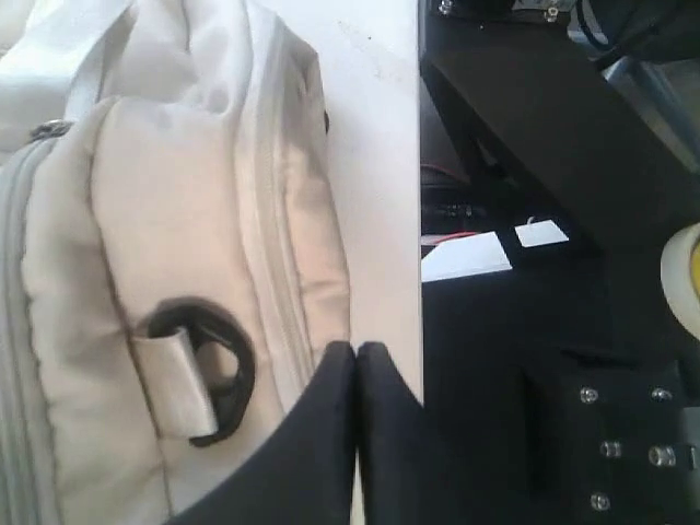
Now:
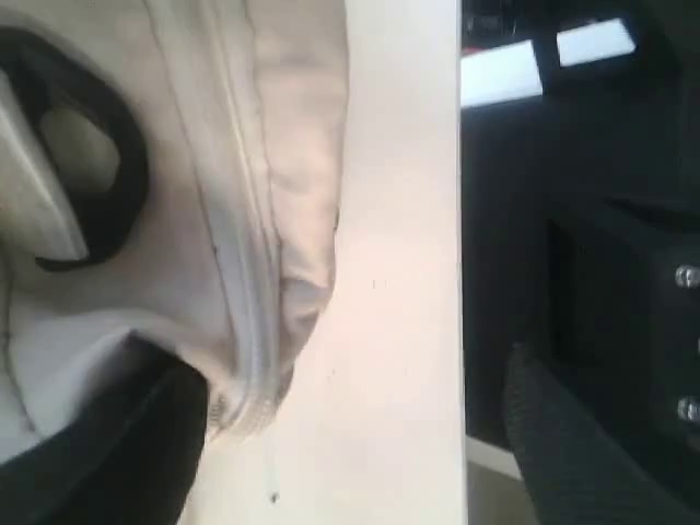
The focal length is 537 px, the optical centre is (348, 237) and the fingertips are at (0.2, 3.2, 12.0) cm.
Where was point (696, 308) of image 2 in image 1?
[600, 420]
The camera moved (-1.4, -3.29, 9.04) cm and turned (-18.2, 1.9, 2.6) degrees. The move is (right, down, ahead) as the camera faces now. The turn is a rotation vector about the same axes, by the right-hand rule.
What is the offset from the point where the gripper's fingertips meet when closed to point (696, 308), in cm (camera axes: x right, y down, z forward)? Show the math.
Same point in image 1: (600, 420)
Lens distortion: small
Without the rotation = (600, 420) rotated by (18.2, -1.9, -2.6) degrees = (570, 231)
Disparity in x = 570 - 696 = -126 px
Pixels from centre = 570 - 348 = 222 px
Depth = (focal length · move right - pixels from centre · move ahead) / disparity = (537 · (-1.4) - 222 · 9.04) / (-126) = (-751.8 - 2006.88) / (-126) = -2758.68 / (-126) = 21.9 cm
Right of the camera ≈ 14.0 cm
Down from the camera ≈ 2.9 cm
Offset = (right, down, depth) - fingertips = (14.0, 2.9, 21.9) - (0.2, 3.2, 12.0) = (13.8, -0.3, 9.9) cm
If I closed now, would that point be between the fingertips? no
